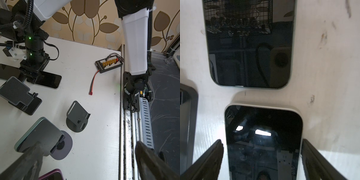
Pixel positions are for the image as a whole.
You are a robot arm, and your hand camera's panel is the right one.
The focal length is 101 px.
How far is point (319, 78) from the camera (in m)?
0.084
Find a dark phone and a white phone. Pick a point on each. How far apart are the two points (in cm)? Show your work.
Dark phone: pixel (250, 46), depth ≈ 8.2 cm
White phone: pixel (262, 118), depth ≈ 8.9 cm
Offset in the image plane ≈ 5.7 cm
Depth offset = 8.9 − 8.2 = 0.7 cm
Straight-line distance = √(offset in the image plane² + depth offset²) = √(5.7² + 0.7²) = 5.7 cm
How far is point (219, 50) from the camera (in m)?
0.085
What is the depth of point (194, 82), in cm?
10.1
